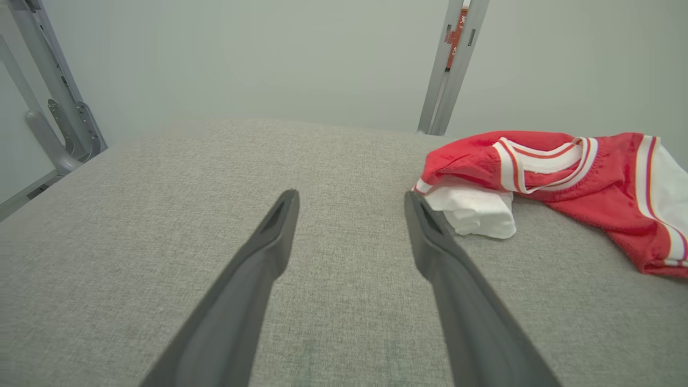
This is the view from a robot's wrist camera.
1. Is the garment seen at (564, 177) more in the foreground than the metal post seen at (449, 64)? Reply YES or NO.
YES
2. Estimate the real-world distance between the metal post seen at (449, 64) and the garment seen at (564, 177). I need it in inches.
~18.5 in
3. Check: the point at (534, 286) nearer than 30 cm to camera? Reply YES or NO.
YES
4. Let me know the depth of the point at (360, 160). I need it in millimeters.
~318 mm
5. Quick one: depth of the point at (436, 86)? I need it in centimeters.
~65.4 cm
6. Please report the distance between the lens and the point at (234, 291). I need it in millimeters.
~65 mm
